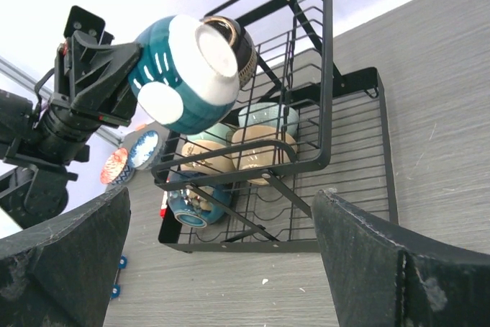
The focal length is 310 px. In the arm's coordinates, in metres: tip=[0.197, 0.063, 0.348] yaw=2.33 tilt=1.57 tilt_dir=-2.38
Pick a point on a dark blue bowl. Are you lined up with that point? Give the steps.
Dark blue bowl: at (184, 74)
Going straight down, the gripper lands at: (397, 324)
Gap right in the image: about -0.041 m
Gap up in the image: about 0.135 m
Image right, in the arm's axes = (cos(yaw), sin(yaw)) = (cos(2.33), sin(2.33)) = (-0.688, 0.725)
Image up, in the arm's axes = (-sin(yaw), cos(yaw)) = (-0.725, -0.688)
Move = gap right * image right + gap up * image up = -0.041 * (-0.688, 0.725) + 0.135 * (-0.725, -0.688) = (-0.070, -0.123) m
New position = tip + move = (0.197, 0.063) + (-0.070, -0.123) = (0.127, -0.060) m
Distance to move = sqrt((-0.070)^2 + (-0.123)^2) = 0.142 m
Lined up (within 0.02 m)? 0.142 >= 0.02, so no
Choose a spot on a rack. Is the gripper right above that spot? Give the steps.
Rack: at (262, 204)
Going straight down, the gripper lands at: (397, 324)
Gap right in the image: about -0.159 m
Gap up in the image: about 0.217 m
Image right, in the arm's axes = (cos(yaw), sin(yaw)) = (cos(2.33), sin(2.33)) = (-0.688, 0.725)
Image up, in the arm's axes = (-sin(yaw), cos(yaw)) = (-0.725, -0.688)
Move = gap right * image right + gap up * image up = -0.159 * (-0.688, 0.725) + 0.217 * (-0.725, -0.688) = (-0.048, -0.265) m
New position = tip + move = (0.197, 0.063) + (-0.048, -0.265) = (0.149, -0.202) m
Distance to move = sqrt((-0.048)^2 + (-0.265)^2) = 0.269 m
Lined up (within 0.02 m)? 0.269 >= 0.02, so no
